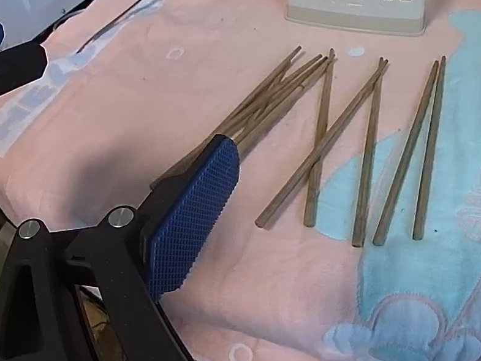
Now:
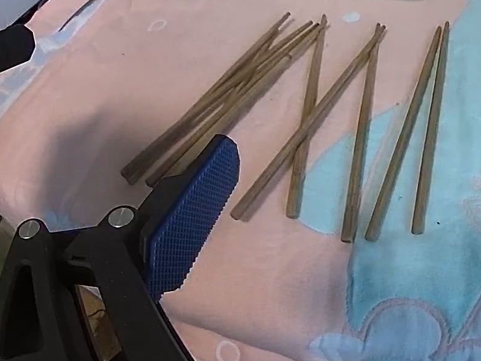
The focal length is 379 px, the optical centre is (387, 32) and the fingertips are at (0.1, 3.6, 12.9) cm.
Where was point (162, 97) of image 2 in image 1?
[184, 121]
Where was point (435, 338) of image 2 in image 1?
[434, 327]
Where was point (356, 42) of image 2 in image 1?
[362, 74]
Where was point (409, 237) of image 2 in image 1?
[410, 242]
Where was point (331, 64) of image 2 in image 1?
[339, 93]
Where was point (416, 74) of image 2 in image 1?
[416, 103]
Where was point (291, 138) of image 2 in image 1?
[307, 159]
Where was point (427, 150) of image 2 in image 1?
[426, 169]
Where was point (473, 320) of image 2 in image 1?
[466, 312]
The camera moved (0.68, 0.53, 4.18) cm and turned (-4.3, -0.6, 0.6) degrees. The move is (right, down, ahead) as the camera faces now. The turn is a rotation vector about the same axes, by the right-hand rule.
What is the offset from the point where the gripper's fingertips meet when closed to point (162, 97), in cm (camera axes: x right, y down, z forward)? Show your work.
Match in image 1: (184, 121)
Lens distortion: too large to triangulate
Depth by eye ≈ 29.3 cm
Right of the camera ≈ -20.2 cm
Down from the camera ≈ 5.9 cm
From the fingertips = (right, down, depth) - fingertips = (-20.2, 5.9, 29.3) - (0.1, 3.6, 12.9) = (-20.3, 2.3, 16.4) cm
Would the fingertips close on that exact spot? no
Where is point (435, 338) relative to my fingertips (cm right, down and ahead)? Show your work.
Match in image 1: (434, 327)
Lens distortion: large, but it has little effect on this depth
With the camera's turn undone = (434, 327) rotated by (4.3, 0.6, -0.6) degrees = (438, 284)
Parallax in y = 284 - 338 = -54 px
Pixels from centre = 284 - 32 = 252 px
Depth = (focal length · move down - pixels from centre · move ahead) / parallax = (379 · 0.53 - 252 · 4.18) / (-54) = (200.87 - 1053.36) / (-54) = -852.49 / (-54) = 15.8 cm
Right of the camera ≈ 2.7 cm
Down from the camera ≈ 17.0 cm
From the fingertips = (right, down, depth) - fingertips = (2.7, 17.0, 15.8) - (0.1, 3.6, 12.9) = (2.6, 13.4, 2.9) cm
Would the fingertips close on that exact spot? no
